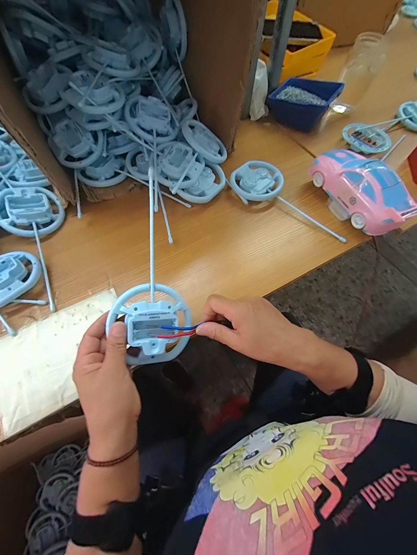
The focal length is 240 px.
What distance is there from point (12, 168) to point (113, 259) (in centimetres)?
28.4

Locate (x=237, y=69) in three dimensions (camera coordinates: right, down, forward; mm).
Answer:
(49, -359, 405)

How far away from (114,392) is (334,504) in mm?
204

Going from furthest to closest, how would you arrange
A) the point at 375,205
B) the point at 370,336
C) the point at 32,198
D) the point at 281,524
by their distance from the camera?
the point at 370,336, the point at 32,198, the point at 375,205, the point at 281,524

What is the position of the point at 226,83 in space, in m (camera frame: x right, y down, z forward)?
(0.034, -0.362, 0.439)

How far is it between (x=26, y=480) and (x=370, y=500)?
1.158 metres

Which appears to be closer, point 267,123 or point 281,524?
point 281,524

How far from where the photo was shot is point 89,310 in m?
0.370

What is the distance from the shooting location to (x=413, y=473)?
16.2cm

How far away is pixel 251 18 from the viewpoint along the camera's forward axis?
0.343 m

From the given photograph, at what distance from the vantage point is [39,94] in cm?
42.5

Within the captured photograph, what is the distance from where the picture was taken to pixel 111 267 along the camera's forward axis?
412mm

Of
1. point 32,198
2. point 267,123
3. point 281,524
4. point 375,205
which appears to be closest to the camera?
point 281,524

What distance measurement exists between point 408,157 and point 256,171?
31.5 centimetres

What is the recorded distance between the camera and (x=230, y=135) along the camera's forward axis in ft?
1.592

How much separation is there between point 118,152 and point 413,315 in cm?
136.7

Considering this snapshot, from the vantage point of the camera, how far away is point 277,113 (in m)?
0.564

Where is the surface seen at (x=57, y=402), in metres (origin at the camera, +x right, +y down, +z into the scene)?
(-0.200, 0.165, 0.312)

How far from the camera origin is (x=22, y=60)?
17.99 inches

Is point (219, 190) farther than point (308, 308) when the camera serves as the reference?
No

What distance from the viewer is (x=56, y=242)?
0.431 metres

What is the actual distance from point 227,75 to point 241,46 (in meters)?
0.054

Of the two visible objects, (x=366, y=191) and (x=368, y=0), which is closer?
(x=366, y=191)
